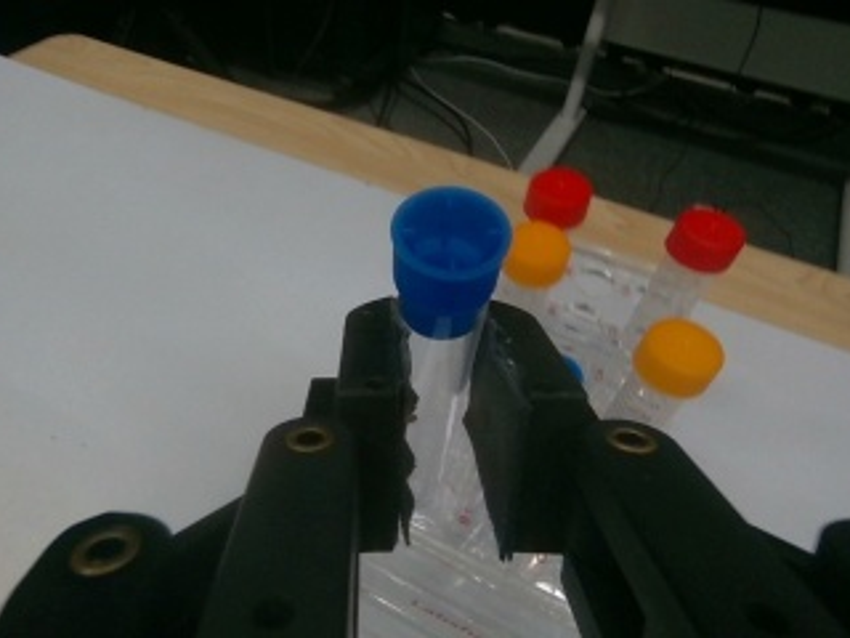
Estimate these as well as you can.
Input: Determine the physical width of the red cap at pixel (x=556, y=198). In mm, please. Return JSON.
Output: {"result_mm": 21}
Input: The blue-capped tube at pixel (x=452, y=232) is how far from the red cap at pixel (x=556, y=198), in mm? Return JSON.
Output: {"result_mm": 129}
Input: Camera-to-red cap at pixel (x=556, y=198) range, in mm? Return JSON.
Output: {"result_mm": 188}
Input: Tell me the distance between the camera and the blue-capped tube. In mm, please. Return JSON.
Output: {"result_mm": 72}
